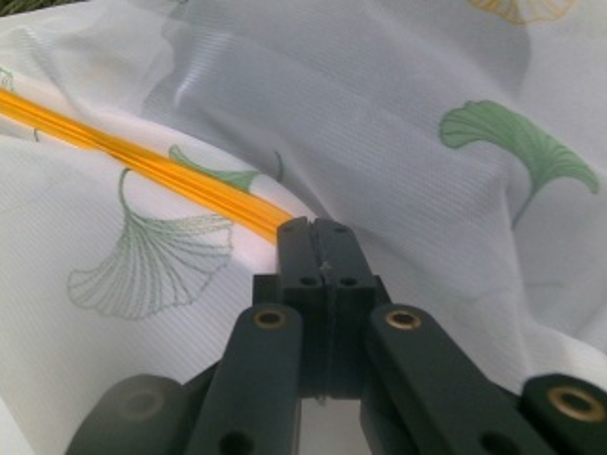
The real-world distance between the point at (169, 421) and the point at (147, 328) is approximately 0.09 m.
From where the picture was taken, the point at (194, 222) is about 0.16 m away.
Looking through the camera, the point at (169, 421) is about 0.05 m away.
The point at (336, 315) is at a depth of 0.08 m.
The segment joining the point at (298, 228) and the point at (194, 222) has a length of 0.06 m.
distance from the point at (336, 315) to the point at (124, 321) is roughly 0.09 m
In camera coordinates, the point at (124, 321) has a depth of 0.14 m.
